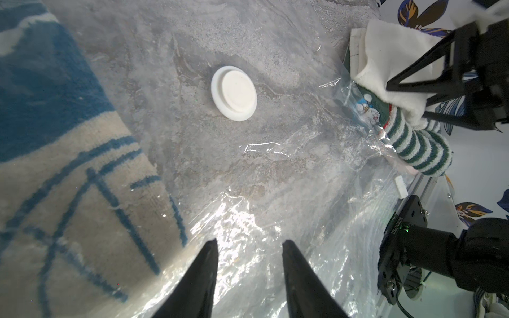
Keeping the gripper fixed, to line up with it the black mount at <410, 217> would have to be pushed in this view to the left.
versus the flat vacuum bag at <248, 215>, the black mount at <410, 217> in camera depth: farther
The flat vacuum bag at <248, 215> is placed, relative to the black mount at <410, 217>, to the left in this shot.
